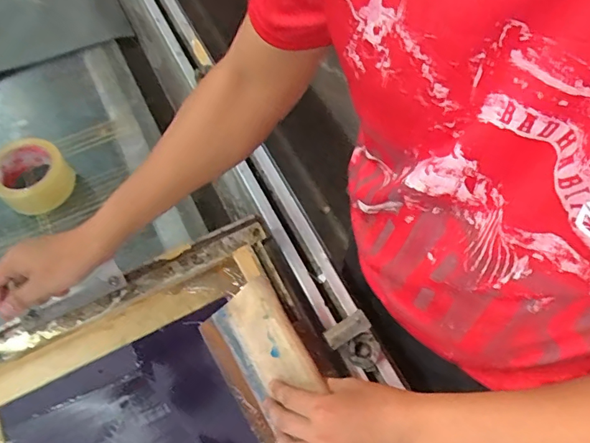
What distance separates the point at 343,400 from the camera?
1.397 feet

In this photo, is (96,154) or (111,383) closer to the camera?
(111,383)

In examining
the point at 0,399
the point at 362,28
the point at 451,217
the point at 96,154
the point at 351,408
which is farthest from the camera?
the point at 96,154

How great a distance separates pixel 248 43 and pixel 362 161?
0.15 metres

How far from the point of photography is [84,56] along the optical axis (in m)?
0.81

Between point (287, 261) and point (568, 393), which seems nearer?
point (568, 393)

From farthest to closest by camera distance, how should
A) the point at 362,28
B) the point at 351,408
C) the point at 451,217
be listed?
the point at 351,408
the point at 451,217
the point at 362,28

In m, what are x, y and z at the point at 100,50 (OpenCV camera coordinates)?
(-0.333, -0.292, 0.817)

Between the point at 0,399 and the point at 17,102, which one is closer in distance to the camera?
the point at 0,399

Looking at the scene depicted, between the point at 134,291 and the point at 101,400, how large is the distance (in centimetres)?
12.6

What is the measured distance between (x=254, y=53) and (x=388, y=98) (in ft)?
0.59

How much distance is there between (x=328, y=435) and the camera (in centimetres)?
41.5

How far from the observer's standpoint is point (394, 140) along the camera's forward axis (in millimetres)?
340

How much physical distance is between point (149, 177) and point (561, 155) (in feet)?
1.22

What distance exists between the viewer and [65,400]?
1.712 ft

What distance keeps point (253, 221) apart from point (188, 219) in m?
0.11

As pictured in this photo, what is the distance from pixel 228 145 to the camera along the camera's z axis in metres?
0.48

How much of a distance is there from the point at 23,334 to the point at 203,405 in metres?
0.21

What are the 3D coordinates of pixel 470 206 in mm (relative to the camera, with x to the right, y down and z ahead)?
(116, -10, 303)

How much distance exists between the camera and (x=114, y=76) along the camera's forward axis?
803mm

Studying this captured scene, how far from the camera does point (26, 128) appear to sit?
76.5 centimetres

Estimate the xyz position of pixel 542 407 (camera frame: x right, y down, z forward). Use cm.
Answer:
(19.3, 14.5, 35.3)

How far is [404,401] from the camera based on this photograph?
404 mm
